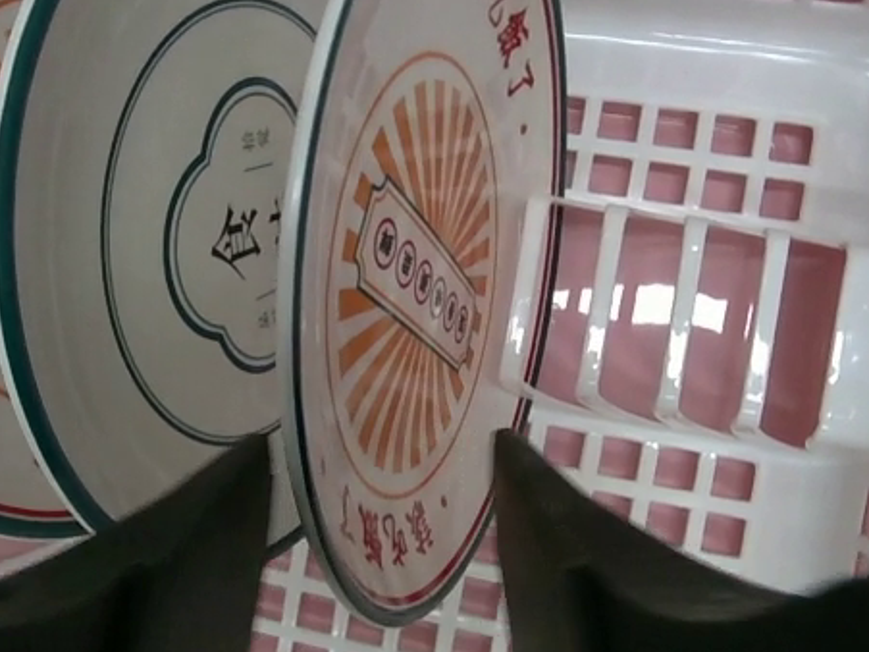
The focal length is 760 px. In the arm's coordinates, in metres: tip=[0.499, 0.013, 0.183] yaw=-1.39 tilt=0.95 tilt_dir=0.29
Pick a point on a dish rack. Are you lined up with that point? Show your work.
Dish rack: at (796, 49)
Going straight down, the gripper lands at: (413, 438)
Gap right in the picture ≈ 0.122 m
Gap up in the picture ≈ 0.127 m
Picture right, in the arm's axes = (cos(yaw), sin(yaw)) = (cos(-1.39), sin(-1.39)) = (0.180, -0.984)
Picture up, in the arm's axes = (-sin(yaw), cos(yaw)) = (0.984, 0.180)
Move = gap right · picture right + gap up · picture up = 0.122 · (0.180, -0.984) + 0.127 · (0.984, 0.180) = (0.147, -0.097) m
Target = tip + move = (0.499, 0.013) + (0.147, -0.097) = (0.646, -0.084) m
Distance to move = √(0.147² + (-0.097)²) = 0.176 m
Lined up (within 0.02 m)? 0.176 ≥ 0.02, so no
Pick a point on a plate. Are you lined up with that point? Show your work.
Plate: at (428, 139)
Going straight down, the gripper lands at: (413, 438)
Gap right in the picture ≈ 0.007 m
Gap up in the picture ≈ 0.070 m
Picture right, in the arm's axes = (cos(yaw), sin(yaw)) = (cos(-1.39), sin(-1.39)) = (0.180, -0.984)
Picture up, in the arm's axes = (-sin(yaw), cos(yaw)) = (0.984, 0.180)
Move = gap right · picture right + gap up · picture up = 0.007 · (0.180, -0.984) + 0.070 · (0.984, 0.180) = (0.070, 0.006) m
Target = tip + move = (0.499, 0.013) + (0.070, 0.006) = (0.569, 0.019) m
Distance to move = √(0.070² + 0.006²) = 0.070 m
Lined up (within 0.02 m)? 0.070 ≥ 0.02, so no
